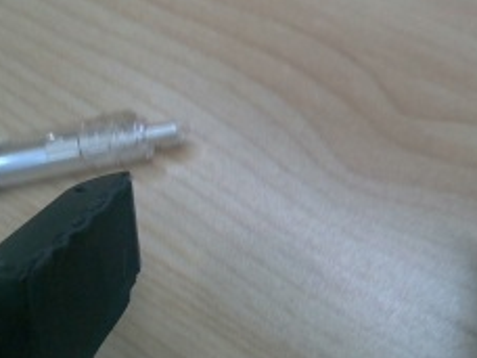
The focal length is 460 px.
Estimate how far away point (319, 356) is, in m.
0.105
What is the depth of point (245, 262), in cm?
11.7
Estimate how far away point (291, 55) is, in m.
0.149
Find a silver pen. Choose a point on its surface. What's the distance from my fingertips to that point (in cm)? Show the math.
Where the fingertips would meet: at (330, 191), depth ≈ 11.2 cm
Silver pen: at (114, 139), depth ≈ 12.6 cm
Ahead = object depth - fingertip depth = 12.6 - 11.2 = 1.4 cm
Right of the fingertips ≈ -5.9 cm
Down from the fingertips ≈ -1.4 cm
Straight-line distance = √(ahead² + right² + down²) = √(1.4² + (-5.9)² + (-1.4)²) = 6.2 cm
